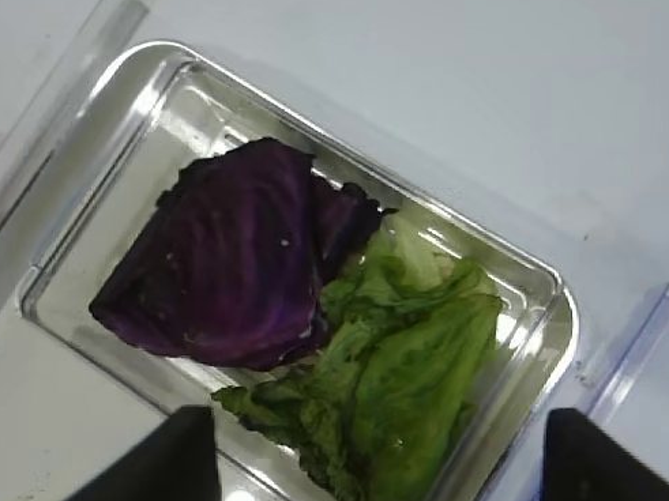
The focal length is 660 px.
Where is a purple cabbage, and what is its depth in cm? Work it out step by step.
Position in the image: (218, 282)
Opposite edges: (187, 355), (310, 167)
Apparent span = sqrt((310 - 187)^2 + (355 - 167)^2) = 225 px
True span ≈ 9.9 cm
Depth = focal length * true span / apparent span = 660 * 9.9 / 225 = 29.0 cm
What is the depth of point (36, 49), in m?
0.363
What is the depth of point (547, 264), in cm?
29.3
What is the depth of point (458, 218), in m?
0.297
